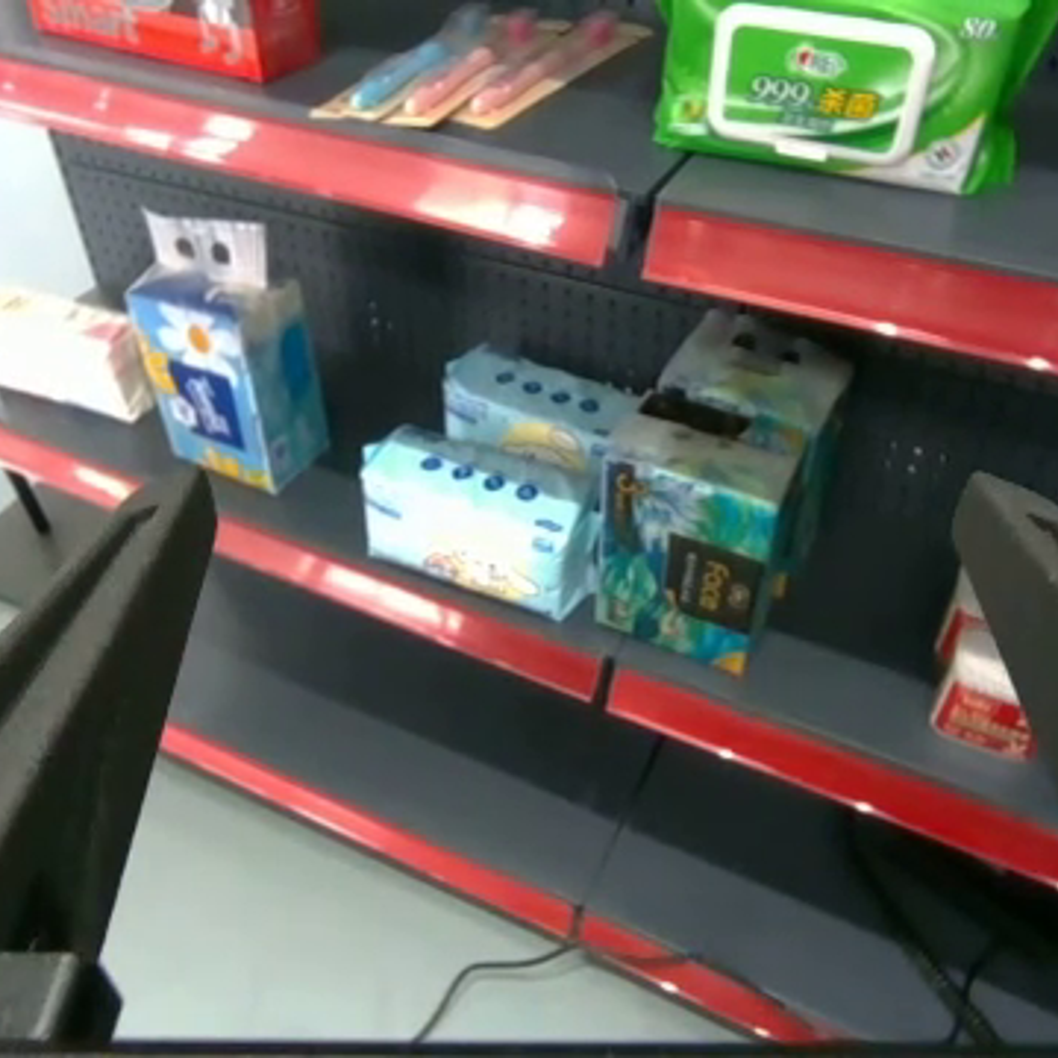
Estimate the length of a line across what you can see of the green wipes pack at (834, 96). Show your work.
Real size: about 18.6 cm
Endpoints: (662, 96), (1012, 96)
Size in pixels = 1012 - 662 = 350 px
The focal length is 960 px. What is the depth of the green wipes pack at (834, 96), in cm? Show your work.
Distance = focal length * real size / size in pixels = 960 * 18.6 / 350 = 51.0 cm
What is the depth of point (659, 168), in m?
0.560
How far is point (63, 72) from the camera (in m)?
0.658
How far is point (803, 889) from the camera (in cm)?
103.9
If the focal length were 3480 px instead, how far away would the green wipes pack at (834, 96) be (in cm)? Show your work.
Distance = focal length * real size / size in pixels = 3480 * 18.6 / 350 = 184.9 cm
